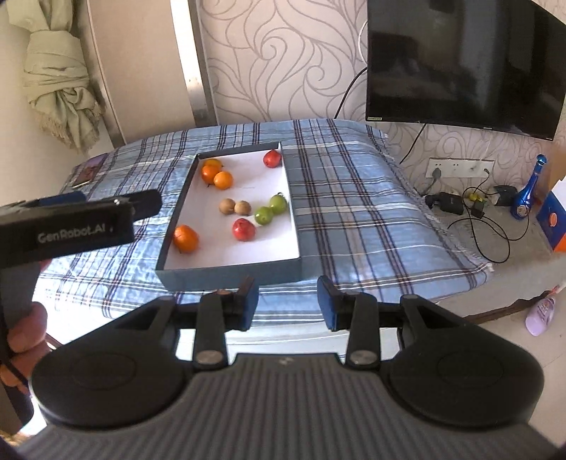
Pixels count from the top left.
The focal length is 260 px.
the spot at (410, 57) z-depth (centimeters): 55.4
the lone orange located at (185, 239) z-depth (centimeters): 32.8
closer: the blue plaid cloth located at (354, 212) or the tray located at (230, 274): tray
spatial distance the blue plaid cloth located at (354, 212) to the spot at (284, 213) (centimeters): 10.6
deeper of the spot at (334, 166) and the spot at (139, 64): spot at (139, 64)
the spot at (136, 80) observed depth (centimeters): 62.0
the spot at (277, 127) depth (centimeters): 63.6
the spot at (284, 213) distance to camera (centimeters): 39.3
